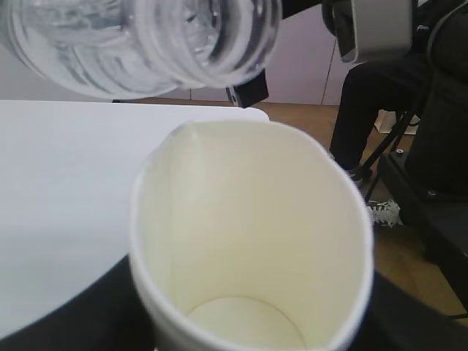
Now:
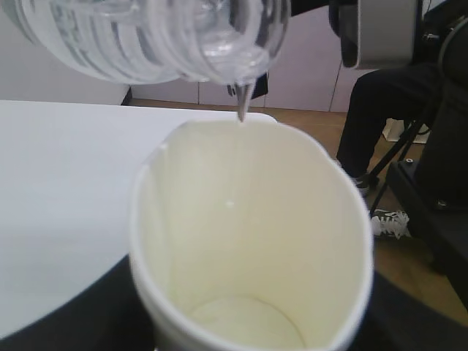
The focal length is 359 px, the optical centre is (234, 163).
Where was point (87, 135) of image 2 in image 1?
[81, 133]
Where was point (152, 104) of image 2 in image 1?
[144, 101]
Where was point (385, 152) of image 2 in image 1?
[377, 144]
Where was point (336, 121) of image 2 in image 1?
[328, 114]
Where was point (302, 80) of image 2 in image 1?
[294, 73]
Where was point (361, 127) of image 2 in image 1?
[353, 120]
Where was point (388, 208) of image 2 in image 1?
[380, 199]
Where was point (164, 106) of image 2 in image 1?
[157, 102]
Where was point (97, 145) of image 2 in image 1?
[92, 142]
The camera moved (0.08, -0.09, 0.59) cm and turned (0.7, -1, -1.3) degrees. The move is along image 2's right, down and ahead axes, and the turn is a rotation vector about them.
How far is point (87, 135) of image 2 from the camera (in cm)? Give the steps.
Same point in image 1: (81, 133)
Lens distortion: small
With the camera's turn undone = (81, 133) rotated by (-0.7, 1, 1.3) degrees = (89, 134)
Shift in x = 89 − 87 = 2 px, too small to triangulate
Depth ≈ 43.6 cm
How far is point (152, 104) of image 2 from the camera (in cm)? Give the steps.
Same point in image 1: (144, 101)
Lens distortion: small
With the camera's turn undone = (144, 101) rotated by (-0.7, 1, 1.3) degrees = (152, 104)
Shift in x = 152 − 152 = 0 px, too small to triangulate
Depth ≈ 188.9 cm
